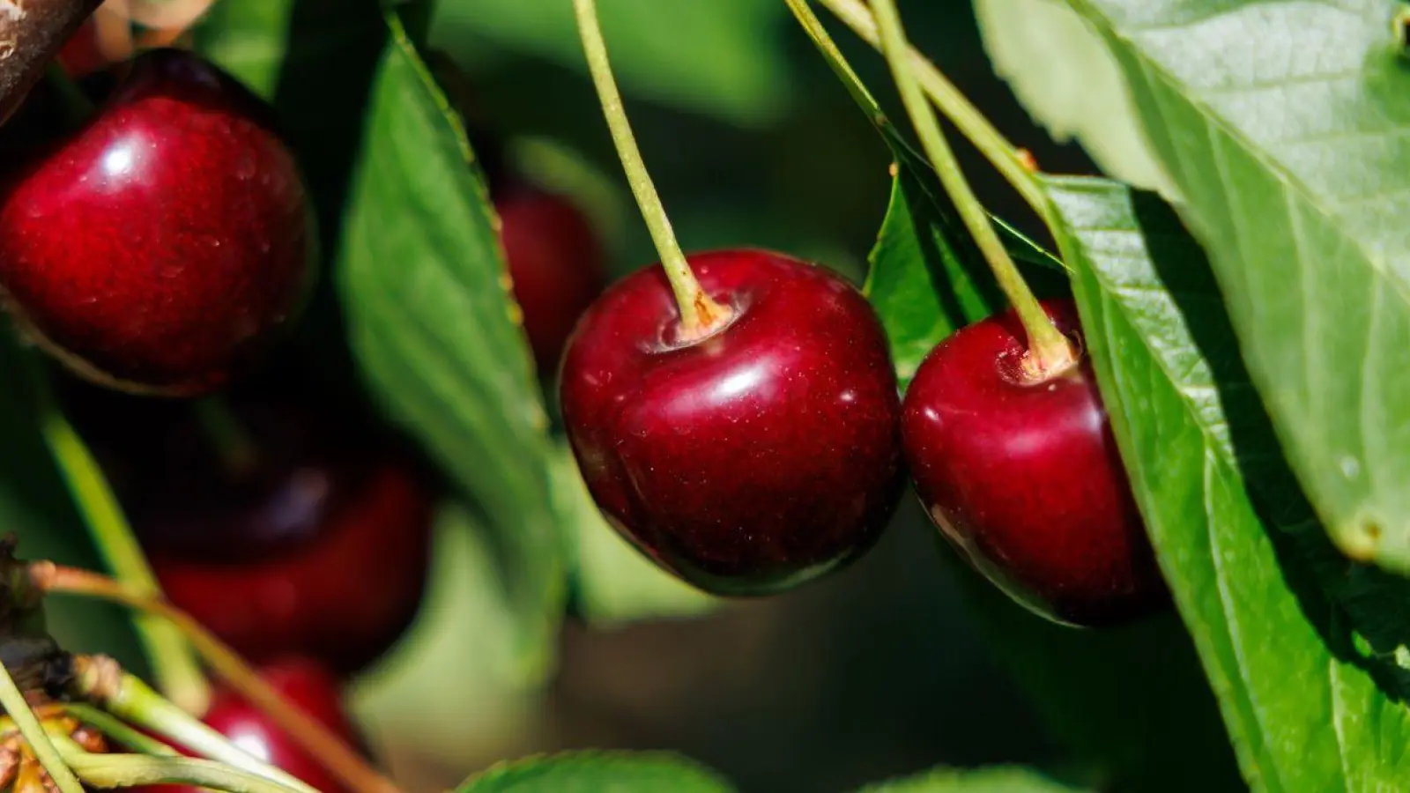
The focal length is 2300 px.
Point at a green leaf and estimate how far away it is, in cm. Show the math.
Location: (448, 329)
Endpoints: (391, 18), (543, 673)
Size in pixels = sqrt((543 - 391)**2 + (673 - 18)**2) = 672 px
True size ~ 5.3 cm
Depth = focal length * true size / size in pixels = 2300 * 5.3 / 672 = 18.1 cm
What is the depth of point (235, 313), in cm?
16.0
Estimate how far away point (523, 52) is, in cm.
21.3
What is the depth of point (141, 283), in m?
0.155
